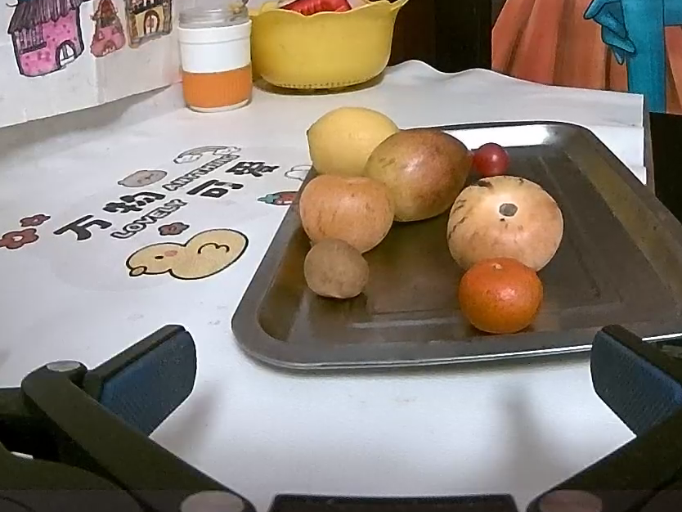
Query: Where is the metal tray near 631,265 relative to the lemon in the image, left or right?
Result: right
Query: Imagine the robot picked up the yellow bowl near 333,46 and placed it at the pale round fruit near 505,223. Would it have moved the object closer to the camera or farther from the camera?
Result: closer
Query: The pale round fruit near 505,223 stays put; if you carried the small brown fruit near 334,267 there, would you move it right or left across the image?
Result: right
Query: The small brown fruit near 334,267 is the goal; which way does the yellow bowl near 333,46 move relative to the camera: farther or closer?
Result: closer
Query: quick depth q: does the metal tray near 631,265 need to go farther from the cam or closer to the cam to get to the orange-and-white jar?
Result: farther
